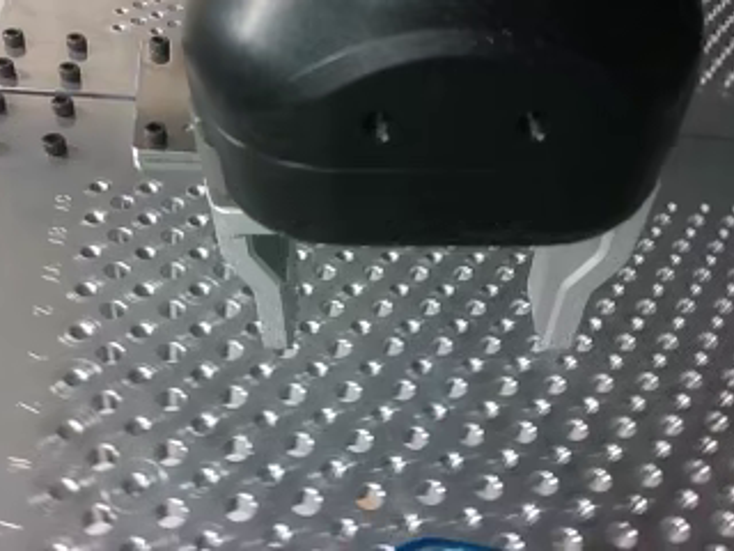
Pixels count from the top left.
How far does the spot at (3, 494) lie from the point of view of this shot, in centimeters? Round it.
20 cm.
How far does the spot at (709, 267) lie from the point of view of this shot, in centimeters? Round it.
33 cm.
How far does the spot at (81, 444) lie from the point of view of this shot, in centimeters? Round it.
21 cm.
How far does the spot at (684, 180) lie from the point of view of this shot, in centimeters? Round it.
39 cm.
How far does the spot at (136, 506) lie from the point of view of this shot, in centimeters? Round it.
20 cm.
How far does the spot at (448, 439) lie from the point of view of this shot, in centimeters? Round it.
24 cm.
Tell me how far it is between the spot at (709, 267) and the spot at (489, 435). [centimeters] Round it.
16 cm.
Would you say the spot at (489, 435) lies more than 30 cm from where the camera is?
No.
